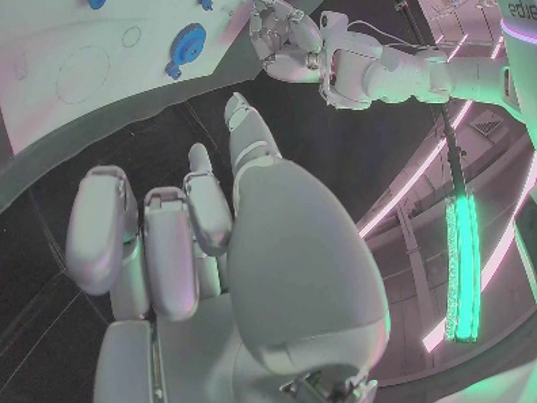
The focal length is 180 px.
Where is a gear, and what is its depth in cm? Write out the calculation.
Position in the image: (187, 41)
Endpoints: (172, 61), (203, 30)
Size in the image = sqrt((203 - 172)^2 + (61 - 30)^2) = 44 px
Physical size: about 5.9 cm
Depth = focal length * physical size / size in the image = 180 * 5.9 / 44 = 24.1 cm
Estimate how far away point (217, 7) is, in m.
0.227
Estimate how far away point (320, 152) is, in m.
1.104
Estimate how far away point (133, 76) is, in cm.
20.3
